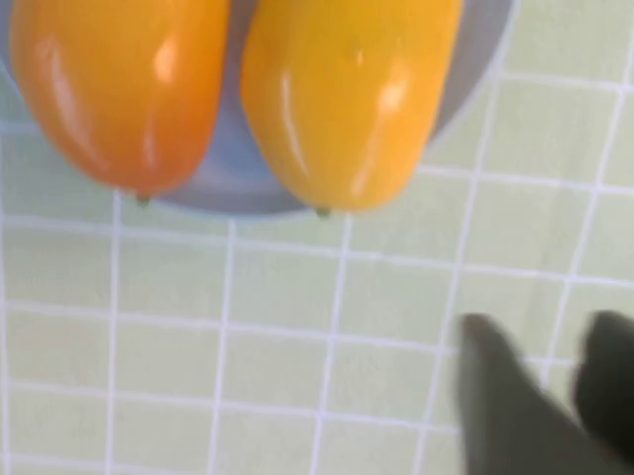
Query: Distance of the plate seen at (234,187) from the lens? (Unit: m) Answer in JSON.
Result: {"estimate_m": 0.250}
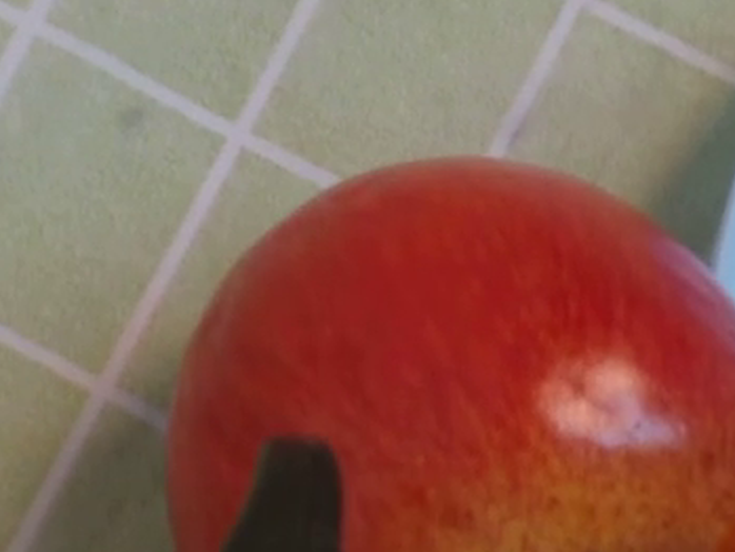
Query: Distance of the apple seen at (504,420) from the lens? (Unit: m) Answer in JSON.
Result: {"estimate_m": 0.138}
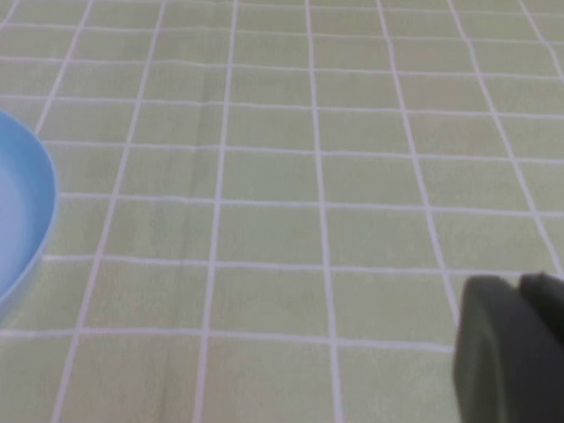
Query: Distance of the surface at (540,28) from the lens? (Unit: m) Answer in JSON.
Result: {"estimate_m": 0.498}
